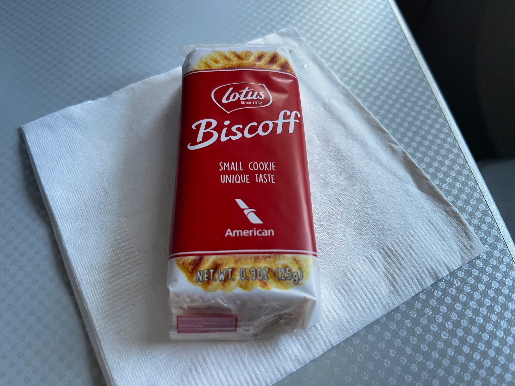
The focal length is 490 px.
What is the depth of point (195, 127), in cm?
18.0
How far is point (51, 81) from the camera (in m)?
0.222
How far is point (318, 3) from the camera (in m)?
0.248
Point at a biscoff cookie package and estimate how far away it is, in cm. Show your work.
Position in the image: (242, 199)
Edge pixels: (240, 47), (242, 337)
Apparent span = sqrt((242 - 240)**2 + (337 - 47)**2) = 290 px
True span ~ 9.8 cm
Depth = focal length * true span / apparent span = 490 * 9.8 / 290 = 16.6 cm
